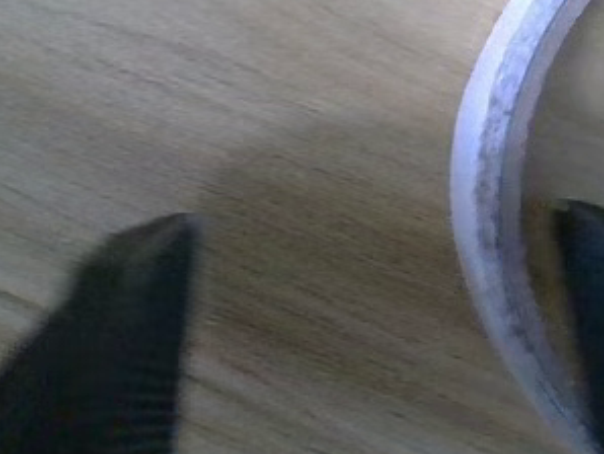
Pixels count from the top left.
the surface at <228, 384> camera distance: 11.4 cm
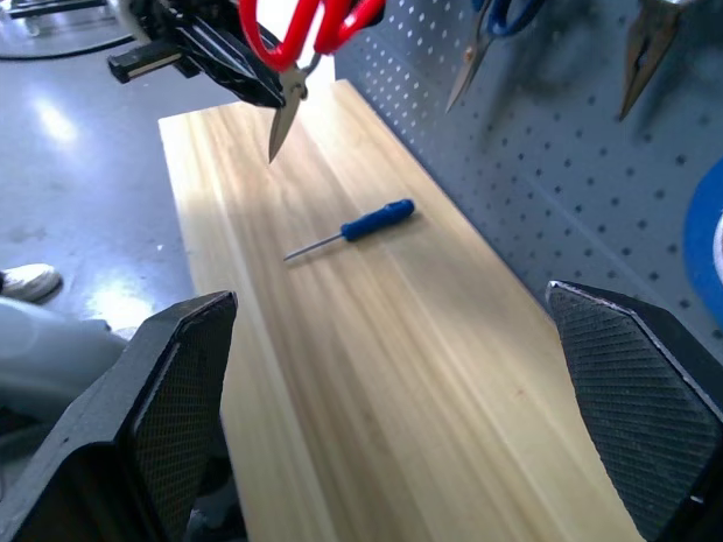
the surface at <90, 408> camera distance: 6.2 cm
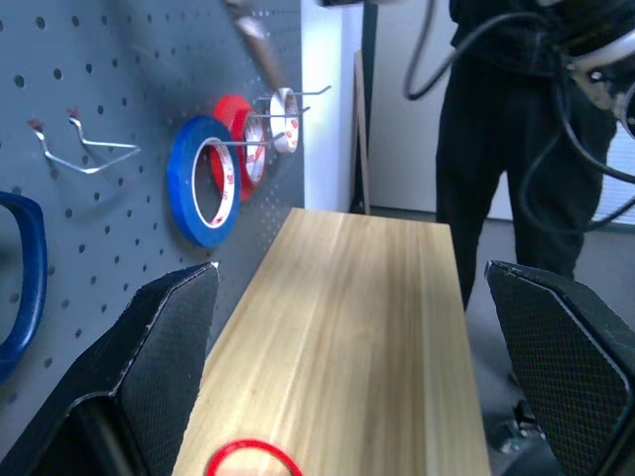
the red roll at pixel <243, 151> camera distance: 42.0 cm
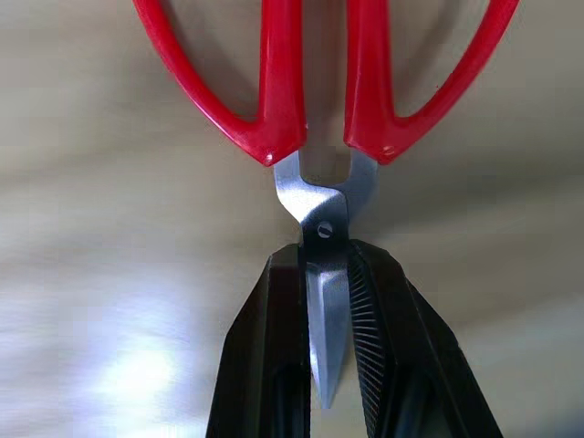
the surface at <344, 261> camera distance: 9.6 cm
